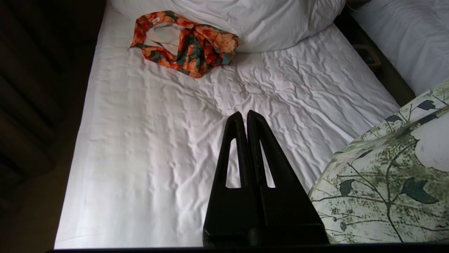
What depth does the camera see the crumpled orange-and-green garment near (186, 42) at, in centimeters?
85.5 cm
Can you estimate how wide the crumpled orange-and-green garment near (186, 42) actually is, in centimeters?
20.4 cm
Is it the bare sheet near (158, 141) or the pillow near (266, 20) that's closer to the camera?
the bare sheet
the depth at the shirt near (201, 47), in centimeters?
85.3 cm
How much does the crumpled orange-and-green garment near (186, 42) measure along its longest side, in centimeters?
44.6 cm
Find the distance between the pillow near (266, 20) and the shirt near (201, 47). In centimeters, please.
29.6 cm
